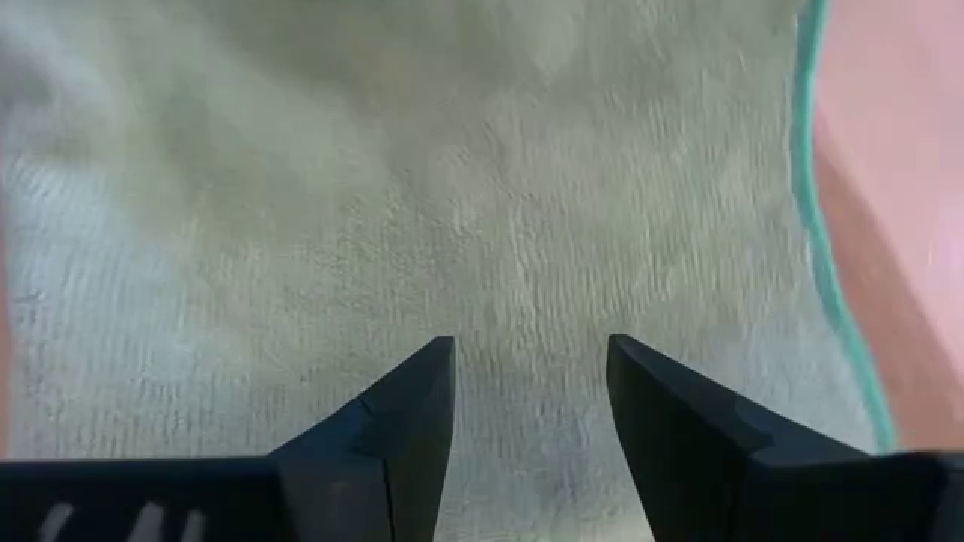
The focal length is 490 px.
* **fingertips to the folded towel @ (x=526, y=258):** 4.1 cm
